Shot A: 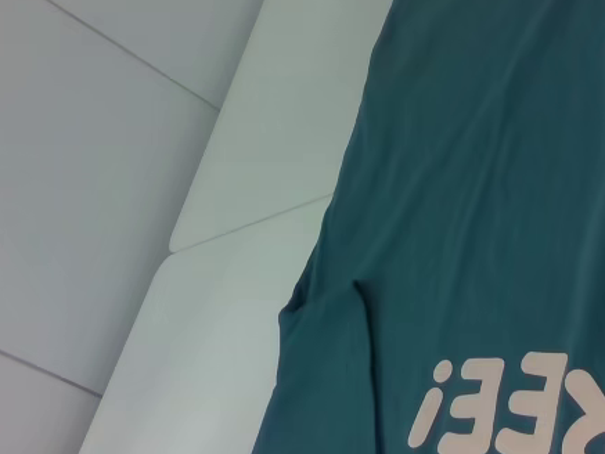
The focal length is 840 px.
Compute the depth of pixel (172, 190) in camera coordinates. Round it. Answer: Approximately 101 cm
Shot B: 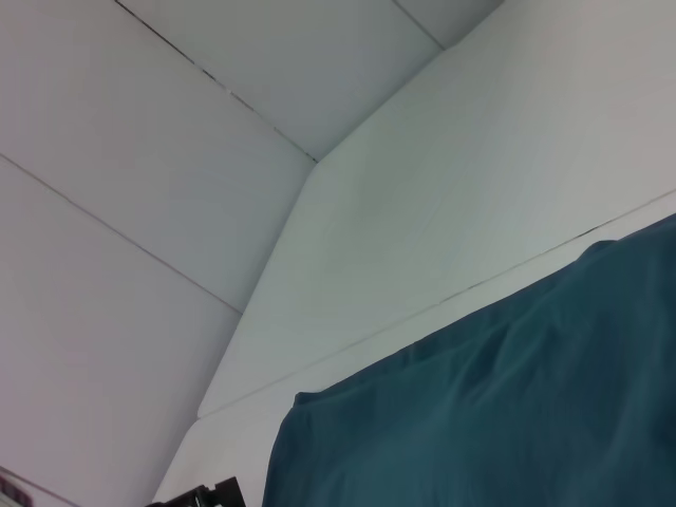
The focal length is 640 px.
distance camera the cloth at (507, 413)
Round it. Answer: Approximately 41 cm
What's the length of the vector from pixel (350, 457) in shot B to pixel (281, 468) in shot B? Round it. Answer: Approximately 10 cm
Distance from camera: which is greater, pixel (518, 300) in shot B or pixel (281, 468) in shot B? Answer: Pixel (281, 468) in shot B
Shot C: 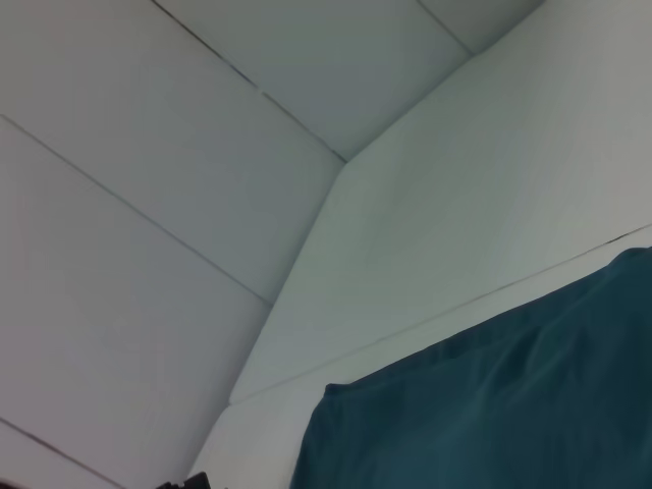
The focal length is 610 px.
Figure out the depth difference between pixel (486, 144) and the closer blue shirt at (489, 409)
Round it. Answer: Approximately 32 cm
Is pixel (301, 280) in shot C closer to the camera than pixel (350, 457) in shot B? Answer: No
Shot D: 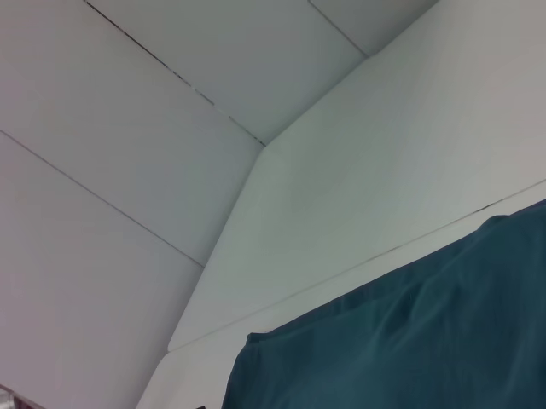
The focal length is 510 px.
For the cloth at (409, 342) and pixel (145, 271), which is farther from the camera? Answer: Pixel (145, 271)
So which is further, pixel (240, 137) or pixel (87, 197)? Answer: Pixel (240, 137)
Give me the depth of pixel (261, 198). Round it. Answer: Approximately 107 cm
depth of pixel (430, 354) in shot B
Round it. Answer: Approximately 53 cm
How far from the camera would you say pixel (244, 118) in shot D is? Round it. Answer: Approximately 134 cm
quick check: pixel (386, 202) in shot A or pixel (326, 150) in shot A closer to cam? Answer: Pixel (386, 202) in shot A
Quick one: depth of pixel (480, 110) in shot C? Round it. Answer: Approximately 87 cm
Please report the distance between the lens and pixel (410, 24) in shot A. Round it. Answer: Approximately 71 cm
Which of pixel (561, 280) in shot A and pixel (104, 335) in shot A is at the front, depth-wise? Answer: Pixel (561, 280) in shot A
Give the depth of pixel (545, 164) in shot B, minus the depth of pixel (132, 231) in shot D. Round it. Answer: -48 cm
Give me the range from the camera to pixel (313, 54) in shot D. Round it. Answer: Approximately 112 cm
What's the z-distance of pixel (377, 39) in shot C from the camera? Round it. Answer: Approximately 112 cm
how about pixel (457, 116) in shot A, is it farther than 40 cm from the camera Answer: Yes
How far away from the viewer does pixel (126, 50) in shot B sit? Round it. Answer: Approximately 121 cm
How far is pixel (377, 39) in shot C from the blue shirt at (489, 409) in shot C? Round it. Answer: Approximately 83 cm
